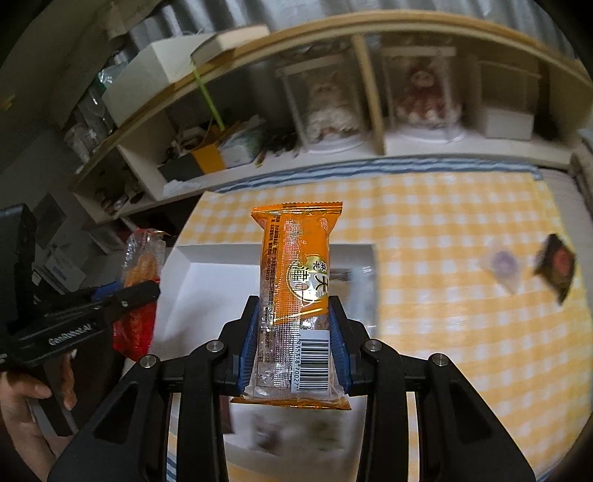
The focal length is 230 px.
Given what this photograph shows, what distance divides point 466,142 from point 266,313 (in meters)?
0.503

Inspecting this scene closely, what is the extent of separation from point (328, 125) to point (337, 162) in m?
0.089

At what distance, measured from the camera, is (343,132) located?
0.432 meters

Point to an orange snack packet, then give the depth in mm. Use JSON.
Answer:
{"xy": [297, 281], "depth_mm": 116}

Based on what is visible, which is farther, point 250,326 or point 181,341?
point 181,341

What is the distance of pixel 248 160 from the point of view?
0.541m

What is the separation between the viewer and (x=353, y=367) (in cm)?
7.0

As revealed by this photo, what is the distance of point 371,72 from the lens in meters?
0.273

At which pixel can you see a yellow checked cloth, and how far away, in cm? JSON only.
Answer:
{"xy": [445, 230], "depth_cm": 25.9}

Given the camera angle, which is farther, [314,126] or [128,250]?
[314,126]

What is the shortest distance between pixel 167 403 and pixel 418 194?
0.364 m

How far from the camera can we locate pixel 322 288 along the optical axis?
11.3cm

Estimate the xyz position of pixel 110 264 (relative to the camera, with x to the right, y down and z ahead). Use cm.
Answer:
(-106.8, 11.8, 103.0)

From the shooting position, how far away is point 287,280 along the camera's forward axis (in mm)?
117

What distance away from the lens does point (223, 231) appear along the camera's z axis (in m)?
0.398

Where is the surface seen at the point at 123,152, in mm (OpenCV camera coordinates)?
(-503, -274, 505)

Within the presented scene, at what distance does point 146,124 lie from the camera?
55.8cm

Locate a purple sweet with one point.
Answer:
[500,263]

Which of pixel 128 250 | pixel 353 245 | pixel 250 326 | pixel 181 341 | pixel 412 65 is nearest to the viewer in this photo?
pixel 250 326

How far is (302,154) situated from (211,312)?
0.374 m

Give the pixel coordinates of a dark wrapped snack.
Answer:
(556, 265)
